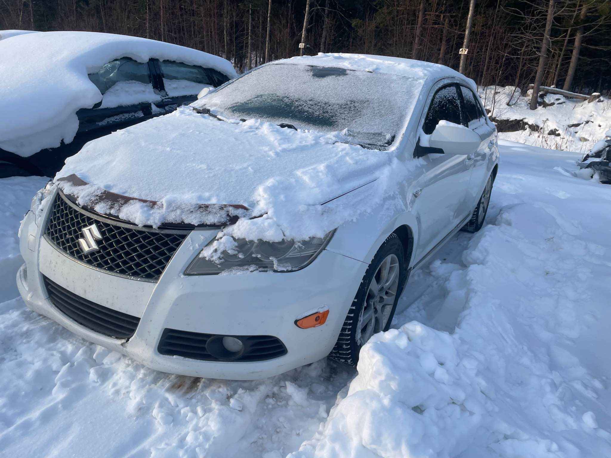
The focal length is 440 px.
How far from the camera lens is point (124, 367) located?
2.10 meters

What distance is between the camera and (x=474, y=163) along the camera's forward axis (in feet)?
12.3

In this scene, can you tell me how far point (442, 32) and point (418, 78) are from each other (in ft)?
72.0

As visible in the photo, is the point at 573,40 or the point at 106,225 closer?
the point at 106,225

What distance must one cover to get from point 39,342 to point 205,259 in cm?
114

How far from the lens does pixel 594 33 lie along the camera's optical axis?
2048cm

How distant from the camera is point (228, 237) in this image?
5.92 feet

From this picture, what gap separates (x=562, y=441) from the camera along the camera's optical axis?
182cm

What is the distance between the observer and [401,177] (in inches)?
97.0

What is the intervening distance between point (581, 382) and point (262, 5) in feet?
73.9

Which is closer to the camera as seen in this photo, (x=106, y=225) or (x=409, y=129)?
(x=106, y=225)

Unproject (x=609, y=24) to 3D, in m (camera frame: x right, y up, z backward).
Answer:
(14.28, 9.60, -20.58)

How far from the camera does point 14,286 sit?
9.53 ft

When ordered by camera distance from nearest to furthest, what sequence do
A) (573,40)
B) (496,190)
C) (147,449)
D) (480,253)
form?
(147,449) < (480,253) < (496,190) < (573,40)

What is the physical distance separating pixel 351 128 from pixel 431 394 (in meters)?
1.68

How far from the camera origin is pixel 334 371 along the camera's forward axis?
2324 millimetres

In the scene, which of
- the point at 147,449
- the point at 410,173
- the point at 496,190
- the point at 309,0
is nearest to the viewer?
the point at 147,449

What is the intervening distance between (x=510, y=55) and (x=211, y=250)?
81.3 feet

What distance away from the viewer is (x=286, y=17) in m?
21.3

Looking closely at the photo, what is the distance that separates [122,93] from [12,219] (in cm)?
172

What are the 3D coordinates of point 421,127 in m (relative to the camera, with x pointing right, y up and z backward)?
(0.75, 0.66, -2.83)

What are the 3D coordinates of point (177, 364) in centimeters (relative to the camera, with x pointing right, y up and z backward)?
(-54, -57, -185)

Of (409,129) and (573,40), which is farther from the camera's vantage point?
(573,40)
